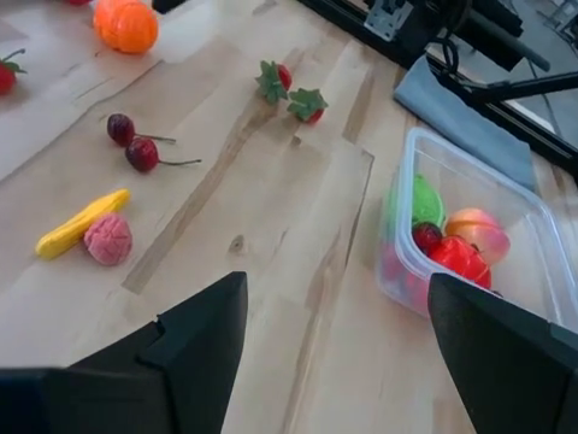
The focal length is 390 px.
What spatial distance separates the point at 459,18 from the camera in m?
0.57

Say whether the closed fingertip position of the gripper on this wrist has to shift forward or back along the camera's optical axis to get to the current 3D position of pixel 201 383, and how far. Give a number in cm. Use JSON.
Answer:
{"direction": "back", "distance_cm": 3.7}

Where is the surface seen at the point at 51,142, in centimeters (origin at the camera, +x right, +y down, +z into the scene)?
(-16.2, -5.0, 27.0)

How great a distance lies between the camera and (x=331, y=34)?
58.3 cm

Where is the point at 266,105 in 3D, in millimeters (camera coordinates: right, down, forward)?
(-22, -114, 401)

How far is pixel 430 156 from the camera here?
365mm

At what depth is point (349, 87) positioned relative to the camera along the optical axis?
1.651ft

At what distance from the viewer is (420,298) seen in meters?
0.29

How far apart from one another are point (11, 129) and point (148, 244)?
121mm

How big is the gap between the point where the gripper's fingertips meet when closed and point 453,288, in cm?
3.1

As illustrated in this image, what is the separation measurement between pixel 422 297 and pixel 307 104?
8.58 inches

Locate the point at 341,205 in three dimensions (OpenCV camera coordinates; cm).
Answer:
(4.8, -1.0, 35.4)

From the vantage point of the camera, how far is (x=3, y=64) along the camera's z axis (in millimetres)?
271

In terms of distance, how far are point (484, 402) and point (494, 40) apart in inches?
35.88

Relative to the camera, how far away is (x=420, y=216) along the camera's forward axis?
321mm

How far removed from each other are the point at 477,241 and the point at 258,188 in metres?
0.20

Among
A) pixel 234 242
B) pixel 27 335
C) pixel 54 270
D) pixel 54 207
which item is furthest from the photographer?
pixel 234 242

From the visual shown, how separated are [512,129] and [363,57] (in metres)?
0.28

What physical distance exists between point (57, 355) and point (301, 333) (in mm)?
139

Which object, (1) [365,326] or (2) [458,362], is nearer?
(2) [458,362]

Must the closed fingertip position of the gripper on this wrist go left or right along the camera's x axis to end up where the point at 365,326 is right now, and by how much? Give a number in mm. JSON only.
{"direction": "right", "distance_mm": 42}

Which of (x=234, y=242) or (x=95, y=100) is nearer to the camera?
(x=234, y=242)

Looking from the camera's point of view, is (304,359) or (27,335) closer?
(27,335)

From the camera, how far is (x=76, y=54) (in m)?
0.33

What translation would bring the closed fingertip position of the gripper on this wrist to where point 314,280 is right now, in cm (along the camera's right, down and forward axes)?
(0.5, 2.7, 18.1)

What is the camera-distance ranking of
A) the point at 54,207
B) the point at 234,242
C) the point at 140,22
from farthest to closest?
the point at 140,22 → the point at 234,242 → the point at 54,207

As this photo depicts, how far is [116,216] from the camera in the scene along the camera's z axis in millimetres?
234
